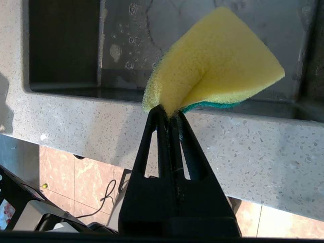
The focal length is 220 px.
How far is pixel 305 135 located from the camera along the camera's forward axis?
0.24 meters

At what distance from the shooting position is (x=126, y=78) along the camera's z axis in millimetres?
564

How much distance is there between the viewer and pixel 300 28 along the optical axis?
15.86 inches

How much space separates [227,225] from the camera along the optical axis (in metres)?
0.07

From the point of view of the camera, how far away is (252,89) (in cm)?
13.4

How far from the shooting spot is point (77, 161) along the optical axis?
157.0 cm

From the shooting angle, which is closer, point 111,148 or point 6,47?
point 111,148

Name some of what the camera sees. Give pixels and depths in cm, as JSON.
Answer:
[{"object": "sponge", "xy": [212, 64], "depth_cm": 13.1}]

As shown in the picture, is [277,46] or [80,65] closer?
[277,46]

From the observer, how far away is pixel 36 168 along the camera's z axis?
1.79 m

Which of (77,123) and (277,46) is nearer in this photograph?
(77,123)

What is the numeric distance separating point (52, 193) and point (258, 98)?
5.894ft

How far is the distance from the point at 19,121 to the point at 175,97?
1.413 feet

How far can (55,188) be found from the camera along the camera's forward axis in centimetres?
170.8

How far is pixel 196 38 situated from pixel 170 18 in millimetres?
429

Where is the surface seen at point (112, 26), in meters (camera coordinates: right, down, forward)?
(-0.131, -0.249, 0.563)

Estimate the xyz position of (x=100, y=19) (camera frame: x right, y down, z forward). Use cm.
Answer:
(-16.5, -27.3, 56.8)

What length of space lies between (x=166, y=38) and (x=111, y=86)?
19.0cm
